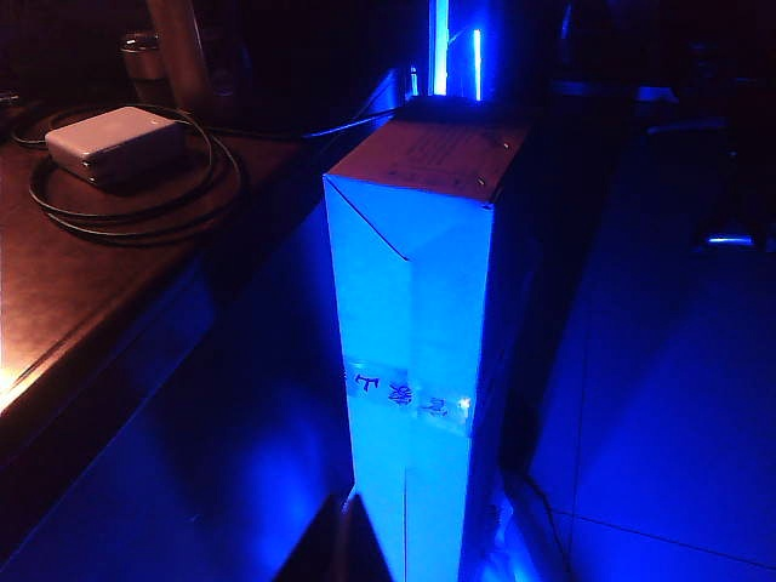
Measured from the camera, the blue-lit carton at x=420, y=365 is sixteen inches away.
To center on the blue-lit carton at x=420, y=365, the arm must translate right.
